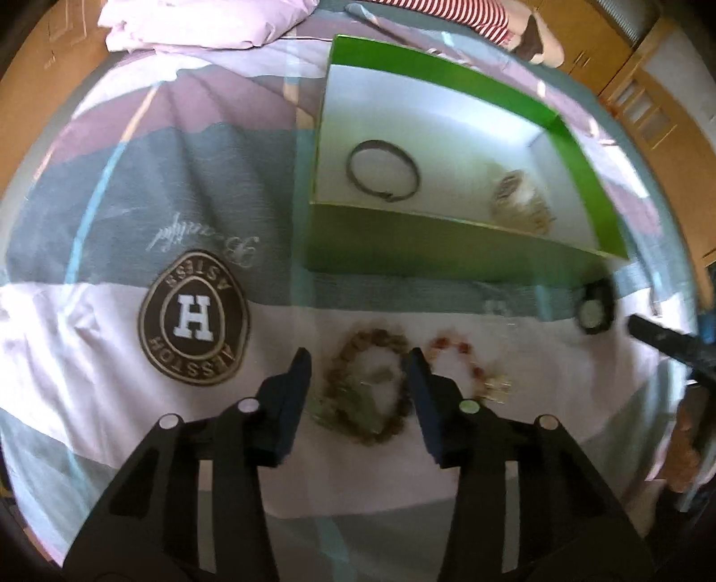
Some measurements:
Compare point [205, 318] with point [475, 353]: which one is closer to the camera?
Answer:
Point [205, 318], it seems.
how far away is the white watch at [522, 204] from the camera in this shot
Roughly is fine.
Answer:
About 19 cm from the camera.
Estimate the true distance between point [342, 65] and the white watch at [522, 204]. Roughly is fine.
Answer:
Approximately 21 cm.
Work out how much farther point [321, 181] lies from the camera than point [406, 437] does. Roughly is fine.
Answer:
Roughly 4 cm.
distance from camera to point [374, 62]? Roughly is fine.
Answer:
It's roughly 20 cm from the lens.
What depth would a depth sensor at the camera report for point [342, 65]? Roughly is fine.
Answer:
Around 20 cm.
Give me the range from the camera to point [516, 323]. Roughly is fine.
Answer:
It's roughly 19 cm from the lens.
Now find how far point [205, 318] is from point [374, 62]. Roughly is fine.
Answer:
~26 cm
